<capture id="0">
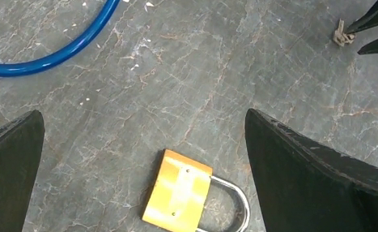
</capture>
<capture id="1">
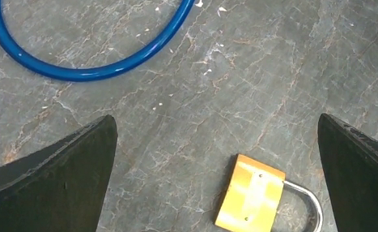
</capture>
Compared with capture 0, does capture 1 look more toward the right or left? left
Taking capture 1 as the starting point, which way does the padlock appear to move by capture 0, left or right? left
